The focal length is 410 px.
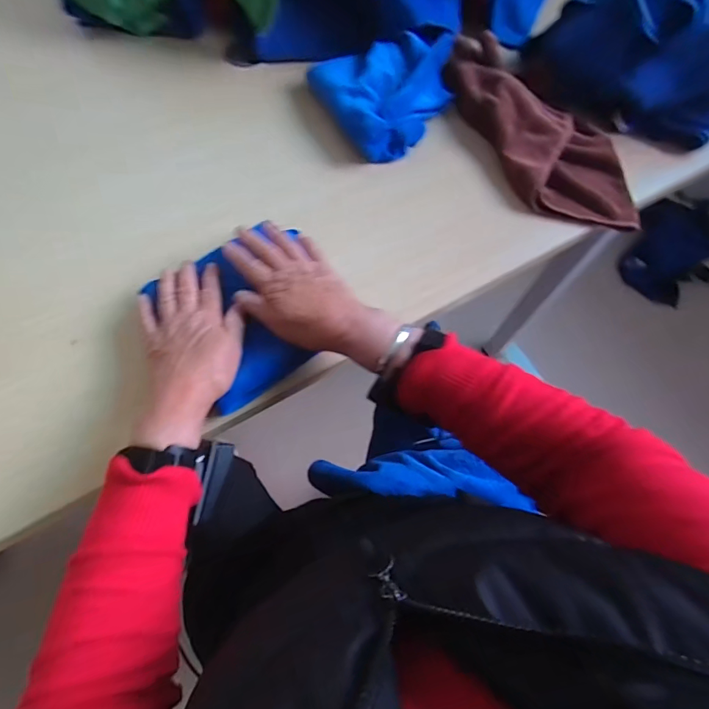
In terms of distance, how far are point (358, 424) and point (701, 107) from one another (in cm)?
68.3

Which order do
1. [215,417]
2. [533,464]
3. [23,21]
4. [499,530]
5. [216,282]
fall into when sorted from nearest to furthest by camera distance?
[499,530] < [533,464] < [215,417] < [216,282] < [23,21]

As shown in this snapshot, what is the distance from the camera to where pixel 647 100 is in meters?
0.550

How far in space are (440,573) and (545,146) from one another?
0.543 m

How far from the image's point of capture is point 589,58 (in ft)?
1.949

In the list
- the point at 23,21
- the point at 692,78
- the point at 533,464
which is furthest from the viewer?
the point at 23,21

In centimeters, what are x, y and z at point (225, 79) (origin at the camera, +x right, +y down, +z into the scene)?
(-22.1, -47.1, 70.4)

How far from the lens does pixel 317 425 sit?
2.492 feet

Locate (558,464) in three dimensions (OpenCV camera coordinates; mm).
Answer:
(141, 76, 284)

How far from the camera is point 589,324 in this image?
1288 mm

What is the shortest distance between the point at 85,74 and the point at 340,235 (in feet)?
1.599

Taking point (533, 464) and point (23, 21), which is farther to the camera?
point (23, 21)

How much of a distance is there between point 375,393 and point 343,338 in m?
0.078

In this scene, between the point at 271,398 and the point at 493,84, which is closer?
the point at 271,398

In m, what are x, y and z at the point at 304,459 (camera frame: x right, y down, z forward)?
(-0.092, 0.192, 0.756)

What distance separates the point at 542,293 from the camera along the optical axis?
1.035 m

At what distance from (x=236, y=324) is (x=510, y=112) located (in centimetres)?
46.5

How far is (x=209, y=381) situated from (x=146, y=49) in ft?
2.177

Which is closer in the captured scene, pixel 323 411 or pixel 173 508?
pixel 173 508

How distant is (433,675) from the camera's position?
0.171m

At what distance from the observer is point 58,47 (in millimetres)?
650

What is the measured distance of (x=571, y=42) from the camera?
0.605 m

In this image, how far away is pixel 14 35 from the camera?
63.1cm
